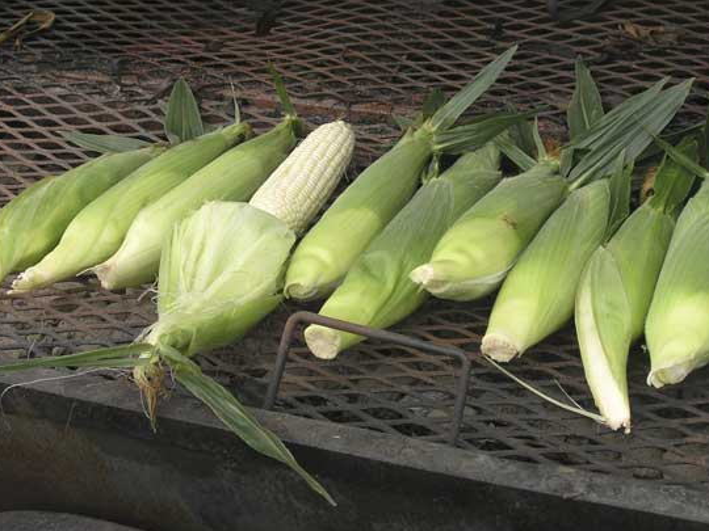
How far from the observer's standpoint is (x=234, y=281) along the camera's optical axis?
6.31 ft

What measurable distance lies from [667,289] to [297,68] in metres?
1.45

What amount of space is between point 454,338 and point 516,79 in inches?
42.1

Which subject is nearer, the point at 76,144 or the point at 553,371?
the point at 553,371

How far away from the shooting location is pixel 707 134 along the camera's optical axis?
90.1 inches

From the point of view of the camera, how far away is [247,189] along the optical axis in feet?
7.65

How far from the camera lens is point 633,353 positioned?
1.94 meters

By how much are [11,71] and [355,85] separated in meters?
1.03

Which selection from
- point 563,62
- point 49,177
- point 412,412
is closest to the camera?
point 412,412

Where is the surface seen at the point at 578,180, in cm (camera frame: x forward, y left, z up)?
(222, -47, 18)

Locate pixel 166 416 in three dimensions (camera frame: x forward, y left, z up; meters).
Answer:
(1.75, 0.31, -0.25)

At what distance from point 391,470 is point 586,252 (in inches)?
25.4

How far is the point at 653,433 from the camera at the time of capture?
5.97 ft

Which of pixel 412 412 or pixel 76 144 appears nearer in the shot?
pixel 412 412

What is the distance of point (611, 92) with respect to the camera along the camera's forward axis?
2.74 meters

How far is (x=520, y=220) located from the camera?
2.07m

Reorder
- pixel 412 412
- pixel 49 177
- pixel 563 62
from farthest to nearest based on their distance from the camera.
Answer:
pixel 563 62
pixel 49 177
pixel 412 412

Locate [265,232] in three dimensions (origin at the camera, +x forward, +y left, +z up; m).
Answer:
(2.01, 0.17, 0.06)

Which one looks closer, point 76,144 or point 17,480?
point 17,480

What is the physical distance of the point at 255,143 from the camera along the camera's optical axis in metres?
2.44

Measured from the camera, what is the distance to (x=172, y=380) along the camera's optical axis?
1831 millimetres

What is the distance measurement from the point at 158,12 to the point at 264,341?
5.36ft

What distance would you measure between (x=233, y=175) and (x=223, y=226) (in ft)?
1.16
